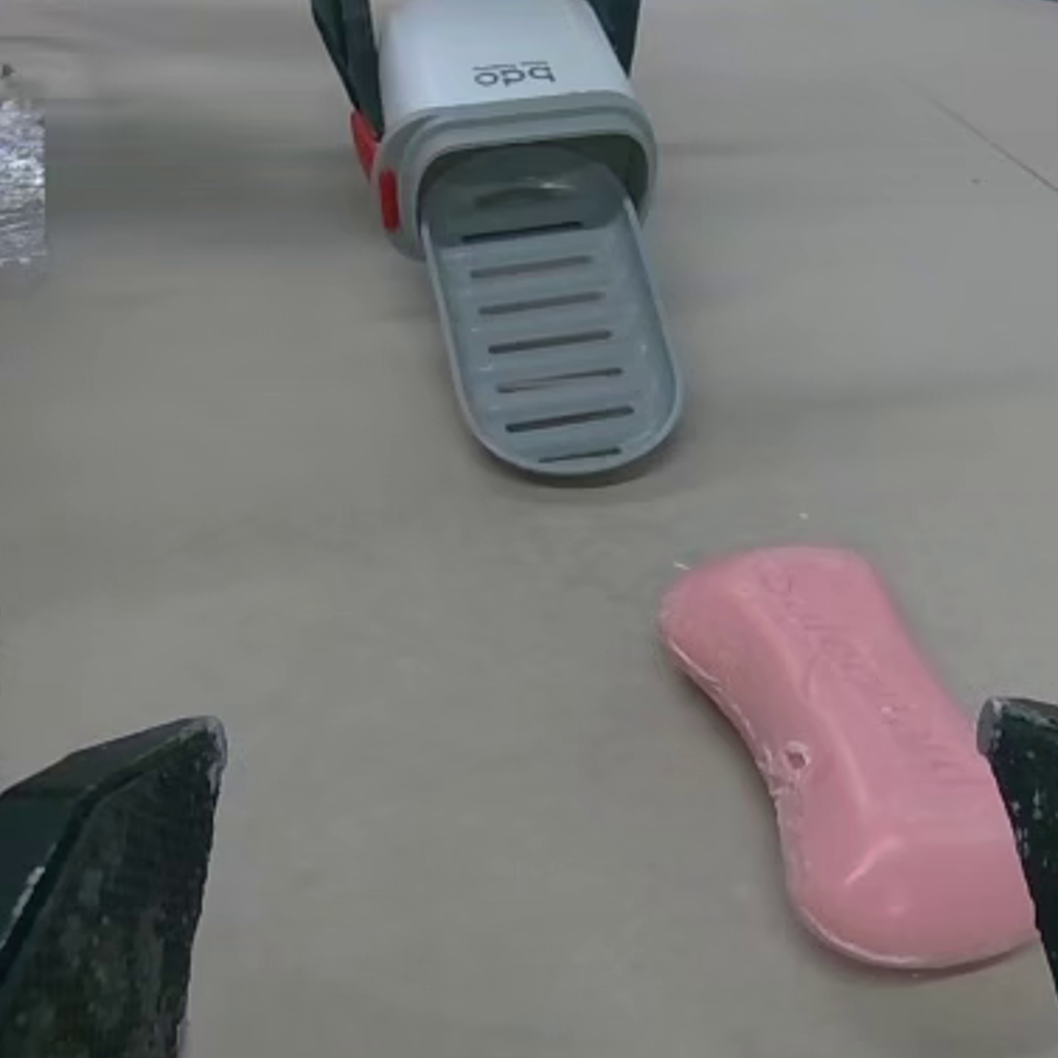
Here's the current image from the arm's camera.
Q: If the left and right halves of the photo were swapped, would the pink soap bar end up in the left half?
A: yes
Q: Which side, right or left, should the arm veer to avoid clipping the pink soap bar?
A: left
